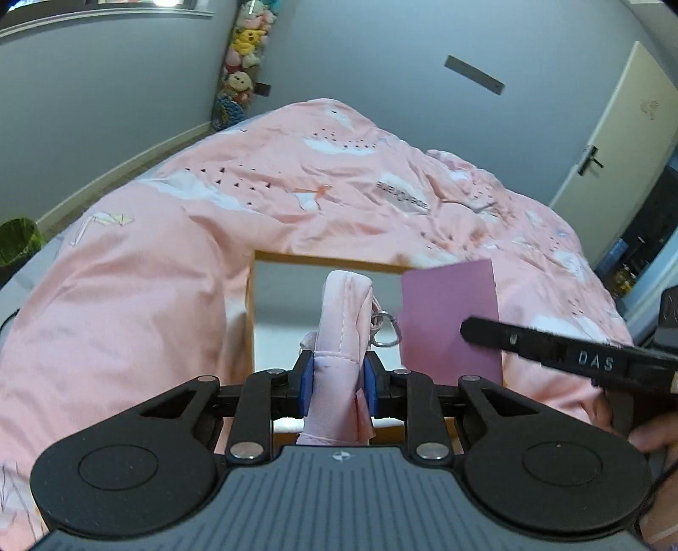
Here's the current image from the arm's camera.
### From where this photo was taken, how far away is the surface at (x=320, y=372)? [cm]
14 cm

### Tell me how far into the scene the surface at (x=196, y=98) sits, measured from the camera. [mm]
1660 mm

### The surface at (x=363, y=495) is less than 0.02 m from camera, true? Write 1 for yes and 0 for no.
0

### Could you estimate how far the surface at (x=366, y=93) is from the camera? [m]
1.86 m

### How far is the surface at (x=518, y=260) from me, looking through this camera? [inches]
26 in

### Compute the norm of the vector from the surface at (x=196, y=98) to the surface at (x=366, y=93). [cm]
113 cm

